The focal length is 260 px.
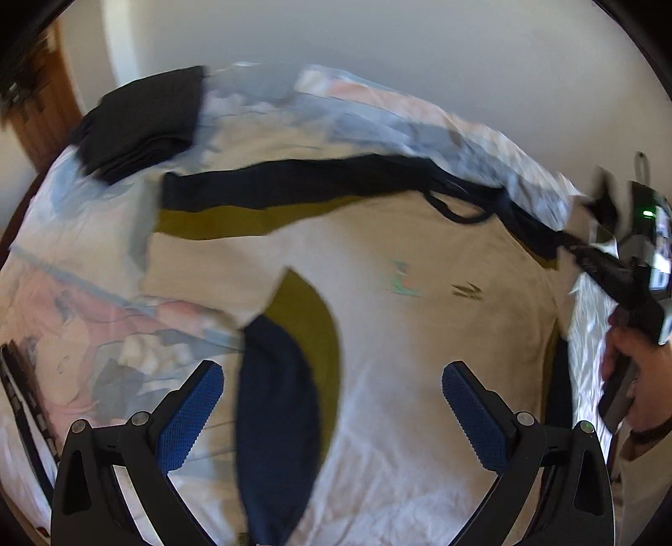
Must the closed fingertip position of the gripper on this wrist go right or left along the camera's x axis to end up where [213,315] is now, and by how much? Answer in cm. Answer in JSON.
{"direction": "left", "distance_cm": 13.3}

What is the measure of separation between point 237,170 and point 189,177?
70 mm

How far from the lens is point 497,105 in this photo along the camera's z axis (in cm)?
56.1

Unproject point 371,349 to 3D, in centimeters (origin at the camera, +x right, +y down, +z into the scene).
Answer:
(4.2, 7.2, 28.4)

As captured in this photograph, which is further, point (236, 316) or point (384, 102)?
point (384, 102)

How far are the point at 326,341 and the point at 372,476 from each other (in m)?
0.166

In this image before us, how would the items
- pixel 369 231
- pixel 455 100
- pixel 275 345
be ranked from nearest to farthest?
pixel 275 345
pixel 369 231
pixel 455 100

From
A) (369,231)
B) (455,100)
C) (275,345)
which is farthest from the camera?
(455,100)

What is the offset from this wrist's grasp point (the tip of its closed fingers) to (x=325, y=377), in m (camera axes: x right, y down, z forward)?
(-0.009, 0.063, 0.135)

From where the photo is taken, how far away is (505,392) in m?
0.279

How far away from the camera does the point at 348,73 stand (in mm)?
362

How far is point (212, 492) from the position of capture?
0.193 meters

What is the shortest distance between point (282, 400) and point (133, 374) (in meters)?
0.180

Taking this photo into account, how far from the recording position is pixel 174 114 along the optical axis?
27.7 centimetres

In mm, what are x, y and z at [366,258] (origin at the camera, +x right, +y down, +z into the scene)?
(40, -34, 319)

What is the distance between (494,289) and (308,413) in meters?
0.303

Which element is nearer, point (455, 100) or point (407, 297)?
point (407, 297)

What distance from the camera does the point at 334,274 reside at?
308 millimetres

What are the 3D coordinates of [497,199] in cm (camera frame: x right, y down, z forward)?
(27.9, -14.8, 36.3)

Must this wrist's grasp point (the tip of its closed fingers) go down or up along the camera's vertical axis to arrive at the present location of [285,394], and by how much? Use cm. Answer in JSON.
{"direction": "down", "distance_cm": 7.8}

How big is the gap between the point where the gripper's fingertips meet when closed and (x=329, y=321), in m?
0.156

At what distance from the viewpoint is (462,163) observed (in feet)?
1.268

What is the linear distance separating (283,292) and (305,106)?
0.299 meters

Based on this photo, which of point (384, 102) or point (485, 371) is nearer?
point (485, 371)

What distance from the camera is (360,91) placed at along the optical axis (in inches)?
13.76

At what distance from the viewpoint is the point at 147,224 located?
277mm
